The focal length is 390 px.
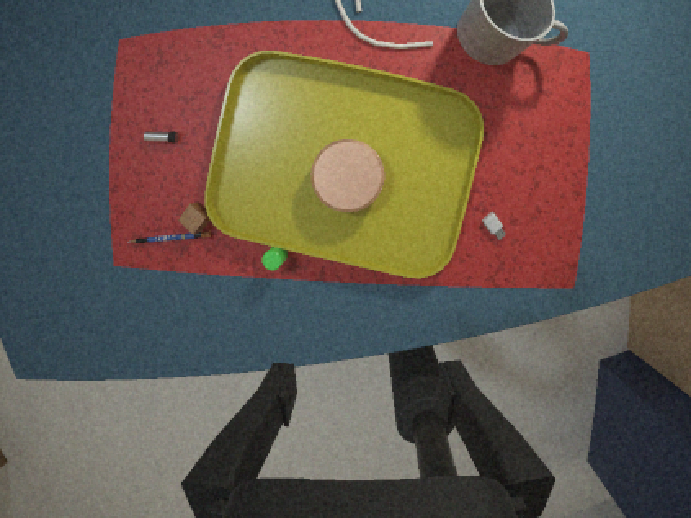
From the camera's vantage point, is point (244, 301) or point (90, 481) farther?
point (90, 481)

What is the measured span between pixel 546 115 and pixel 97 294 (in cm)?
70.9

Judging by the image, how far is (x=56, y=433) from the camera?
145.9cm

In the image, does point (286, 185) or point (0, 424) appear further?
point (0, 424)

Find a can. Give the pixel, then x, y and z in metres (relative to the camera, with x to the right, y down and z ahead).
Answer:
(347, 175), at (0.002, -0.094, 0.433)

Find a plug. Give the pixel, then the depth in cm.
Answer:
(494,226), 46.5 cm

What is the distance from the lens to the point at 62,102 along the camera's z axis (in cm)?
46.5

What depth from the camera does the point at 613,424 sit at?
110.1 centimetres

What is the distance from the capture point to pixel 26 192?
1.644 feet

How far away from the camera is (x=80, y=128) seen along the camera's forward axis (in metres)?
0.473

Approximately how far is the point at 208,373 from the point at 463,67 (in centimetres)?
55.6

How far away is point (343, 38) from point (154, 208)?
0.339m

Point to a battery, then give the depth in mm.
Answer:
(160, 136), 456 mm

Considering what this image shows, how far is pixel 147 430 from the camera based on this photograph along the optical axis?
138.2cm

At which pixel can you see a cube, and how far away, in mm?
[195, 218], 464 mm

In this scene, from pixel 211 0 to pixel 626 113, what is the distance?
23.85 inches

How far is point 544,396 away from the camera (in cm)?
124.9

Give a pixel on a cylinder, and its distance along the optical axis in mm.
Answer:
(275,259), 457 mm

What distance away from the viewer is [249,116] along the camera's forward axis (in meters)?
0.457

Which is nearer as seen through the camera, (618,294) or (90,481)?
(618,294)

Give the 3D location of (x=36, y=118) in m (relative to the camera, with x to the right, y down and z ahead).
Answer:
(-0.516, -0.221, 0.472)

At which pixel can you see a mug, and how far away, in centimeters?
[512,13], 39.5 centimeters

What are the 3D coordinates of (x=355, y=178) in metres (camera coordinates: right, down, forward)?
(0.011, -0.091, 0.433)
